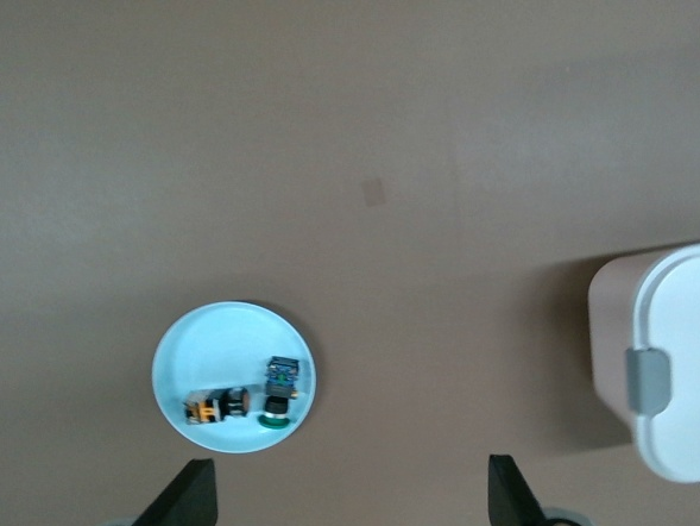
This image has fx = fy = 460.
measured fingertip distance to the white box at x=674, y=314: 371 mm
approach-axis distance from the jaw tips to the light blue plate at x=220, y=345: 374 mm
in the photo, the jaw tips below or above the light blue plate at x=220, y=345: below
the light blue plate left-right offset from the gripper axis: left 183 mm
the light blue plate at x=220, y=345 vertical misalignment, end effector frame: down 35 mm
